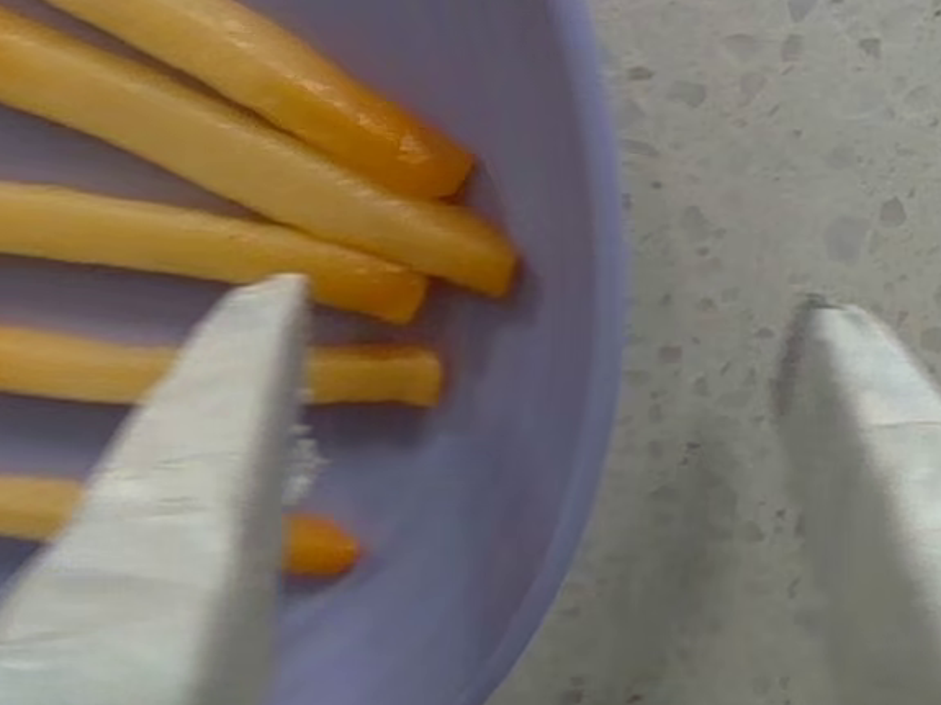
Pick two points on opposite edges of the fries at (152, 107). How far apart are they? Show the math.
Real size ≈ 1.1 cm
Edges: (132, 154), (166, 76)
Size in the image = √((166 − 132)² + (154 − 76)²) = 85 px
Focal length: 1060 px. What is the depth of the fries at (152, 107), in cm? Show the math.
Distance = focal length × real size / size in the image = 1060 × 1.1 / 85 = 13.7 cm
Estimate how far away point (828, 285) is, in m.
0.132
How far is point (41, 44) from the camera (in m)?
0.138
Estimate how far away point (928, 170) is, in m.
0.124
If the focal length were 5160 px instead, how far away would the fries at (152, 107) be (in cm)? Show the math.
Distance = focal length × real size / size in the image = 5160 × 1.1 / 85 = 66.8 cm
